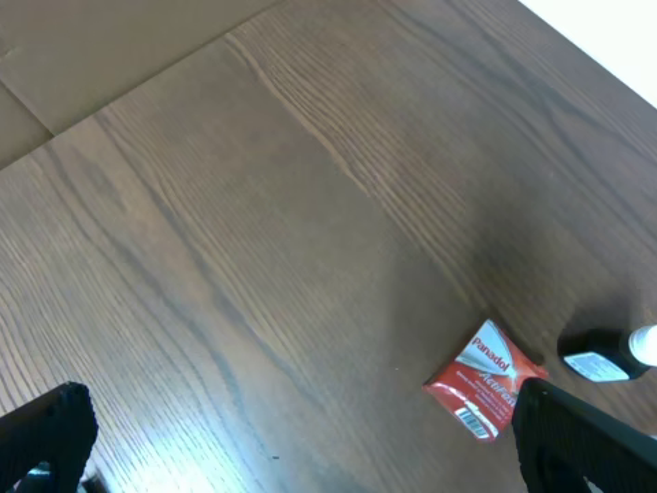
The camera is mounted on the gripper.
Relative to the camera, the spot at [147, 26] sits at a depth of 56.6 cm.
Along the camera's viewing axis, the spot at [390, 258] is 48.1 cm out.
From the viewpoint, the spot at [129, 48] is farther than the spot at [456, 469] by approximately 13.8 cm.
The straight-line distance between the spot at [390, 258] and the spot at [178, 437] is 27.6 cm.
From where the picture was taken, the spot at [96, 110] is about 52.7 cm away.
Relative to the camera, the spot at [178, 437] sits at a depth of 40.7 cm.
